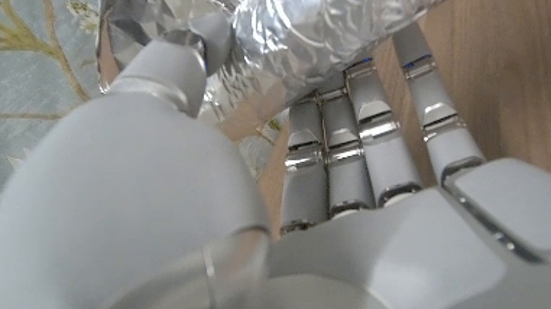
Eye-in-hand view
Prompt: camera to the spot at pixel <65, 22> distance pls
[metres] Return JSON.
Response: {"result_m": 0.478}

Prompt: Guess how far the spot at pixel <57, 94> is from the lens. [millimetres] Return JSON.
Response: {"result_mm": 437}

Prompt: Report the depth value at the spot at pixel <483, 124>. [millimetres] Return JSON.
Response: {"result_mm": 184}

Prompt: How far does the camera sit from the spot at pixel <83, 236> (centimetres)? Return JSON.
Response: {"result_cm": 4.7}

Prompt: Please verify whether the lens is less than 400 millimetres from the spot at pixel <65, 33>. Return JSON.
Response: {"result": false}

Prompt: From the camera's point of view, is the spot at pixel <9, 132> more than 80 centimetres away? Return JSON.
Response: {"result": false}

